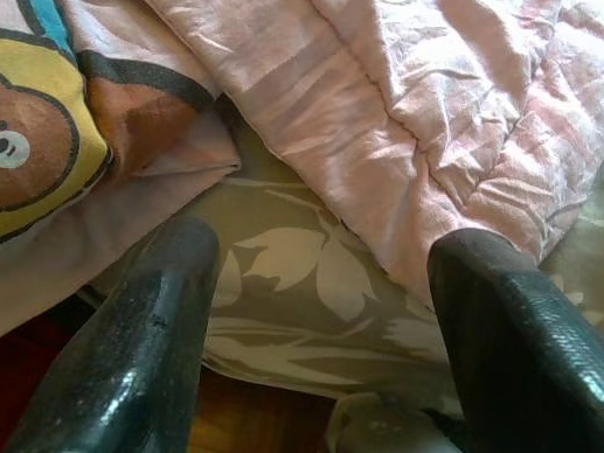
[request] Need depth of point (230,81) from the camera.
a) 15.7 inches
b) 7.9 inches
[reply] b) 7.9 inches
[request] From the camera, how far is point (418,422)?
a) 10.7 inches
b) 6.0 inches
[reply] a) 10.7 inches
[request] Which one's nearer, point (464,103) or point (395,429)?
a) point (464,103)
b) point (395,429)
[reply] a) point (464,103)
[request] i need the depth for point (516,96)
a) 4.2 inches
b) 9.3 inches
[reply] b) 9.3 inches
